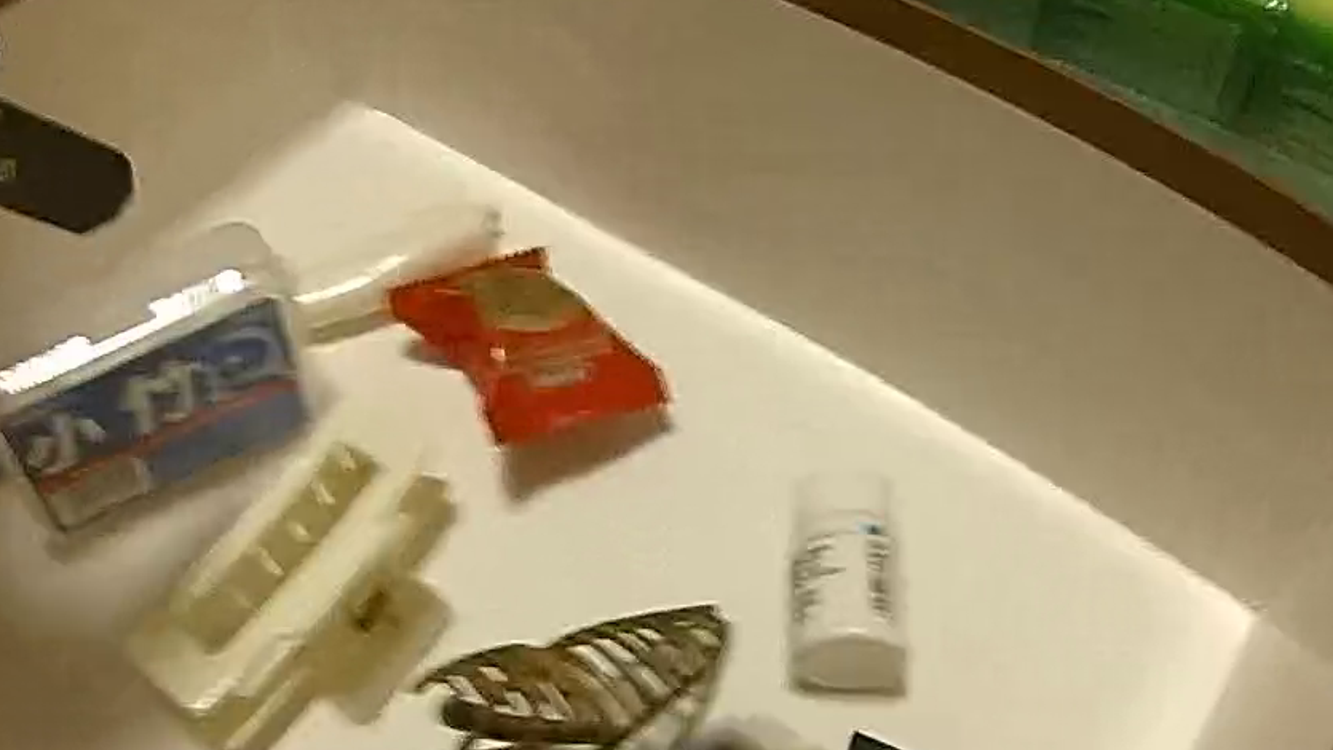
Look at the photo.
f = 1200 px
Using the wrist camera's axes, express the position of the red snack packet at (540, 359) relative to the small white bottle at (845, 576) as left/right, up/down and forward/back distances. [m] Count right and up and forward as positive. [-0.069, +0.052, +0.035]
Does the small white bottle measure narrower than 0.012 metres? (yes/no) no
